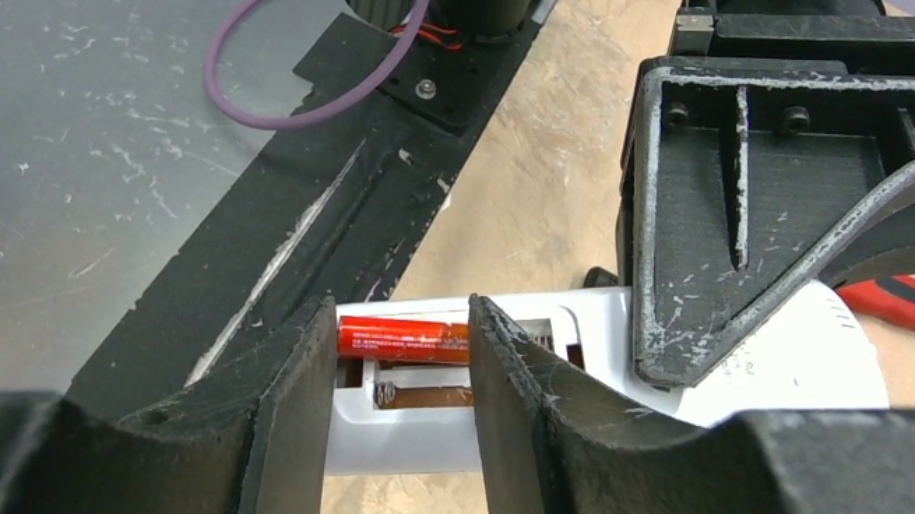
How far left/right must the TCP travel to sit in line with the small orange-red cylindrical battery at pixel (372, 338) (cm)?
left 0.7 cm
